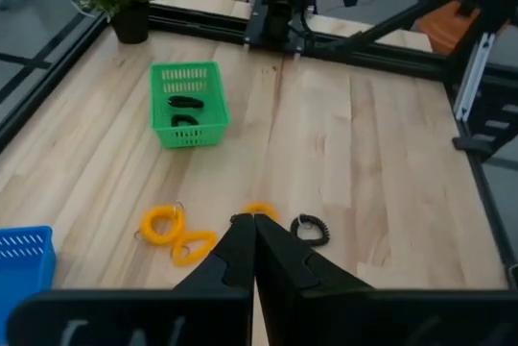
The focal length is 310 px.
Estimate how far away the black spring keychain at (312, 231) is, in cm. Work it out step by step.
True span ≈ 5.0 cm
Endpoints: (295, 219), (327, 241)
Span in pixels = √((327 - 295)² + (241 - 219)²) = 39 px
Distance from the camera = focal length × true span / span in pixels = 310 × 5.0 / 39 = 39.7 cm
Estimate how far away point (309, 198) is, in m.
0.45
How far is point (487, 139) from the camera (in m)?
0.70
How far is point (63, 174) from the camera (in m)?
0.45
